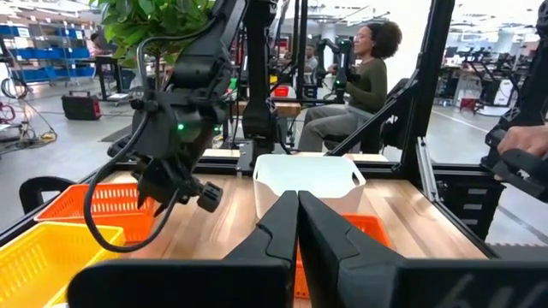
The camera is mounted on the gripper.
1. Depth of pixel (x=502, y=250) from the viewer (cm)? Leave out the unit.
177.5
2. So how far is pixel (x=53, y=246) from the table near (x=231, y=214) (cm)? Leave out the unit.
26.1
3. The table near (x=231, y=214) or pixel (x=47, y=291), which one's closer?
pixel (x=47, y=291)
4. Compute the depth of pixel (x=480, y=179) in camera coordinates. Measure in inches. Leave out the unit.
26.6
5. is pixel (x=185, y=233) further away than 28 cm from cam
yes
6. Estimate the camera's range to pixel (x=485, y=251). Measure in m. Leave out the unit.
0.437
